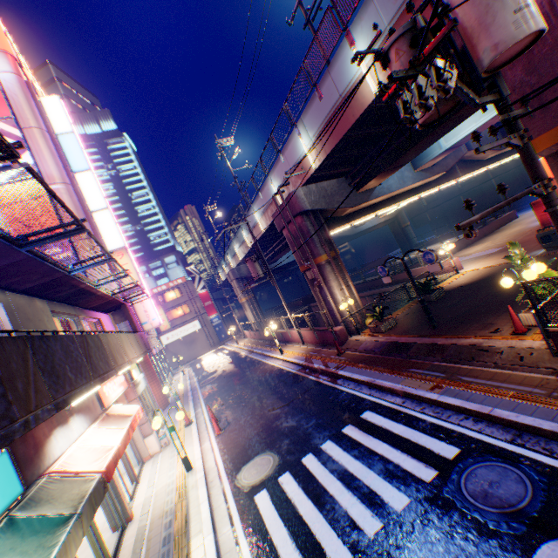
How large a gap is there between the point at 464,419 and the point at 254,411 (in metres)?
8.77

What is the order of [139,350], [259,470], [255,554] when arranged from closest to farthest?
[255,554] → [259,470] → [139,350]

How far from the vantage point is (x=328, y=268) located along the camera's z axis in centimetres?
1683

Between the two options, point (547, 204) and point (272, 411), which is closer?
point (547, 204)

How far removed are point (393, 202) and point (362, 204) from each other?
424 cm

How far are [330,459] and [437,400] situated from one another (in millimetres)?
3240

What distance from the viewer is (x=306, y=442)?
859cm

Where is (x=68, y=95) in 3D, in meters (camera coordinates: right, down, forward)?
(-59.34, -51.72, 78.62)

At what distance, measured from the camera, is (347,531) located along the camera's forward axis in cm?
523

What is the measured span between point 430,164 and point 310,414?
744 inches

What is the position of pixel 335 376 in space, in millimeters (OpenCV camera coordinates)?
(2509, 4336, 12445)

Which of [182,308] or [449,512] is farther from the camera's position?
[182,308]

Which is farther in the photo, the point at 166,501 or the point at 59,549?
the point at 166,501

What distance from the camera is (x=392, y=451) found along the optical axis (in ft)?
21.8

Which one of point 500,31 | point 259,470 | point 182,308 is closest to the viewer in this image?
point 500,31

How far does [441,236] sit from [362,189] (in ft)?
107

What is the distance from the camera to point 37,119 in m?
20.7

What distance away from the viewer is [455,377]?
7969mm

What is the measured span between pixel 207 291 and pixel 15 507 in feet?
151

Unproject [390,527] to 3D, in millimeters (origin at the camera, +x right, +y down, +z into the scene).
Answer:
(1974, 4404, 4953)

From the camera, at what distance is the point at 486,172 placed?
44250mm

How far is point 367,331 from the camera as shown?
15344 millimetres

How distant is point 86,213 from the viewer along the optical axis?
21.3 m
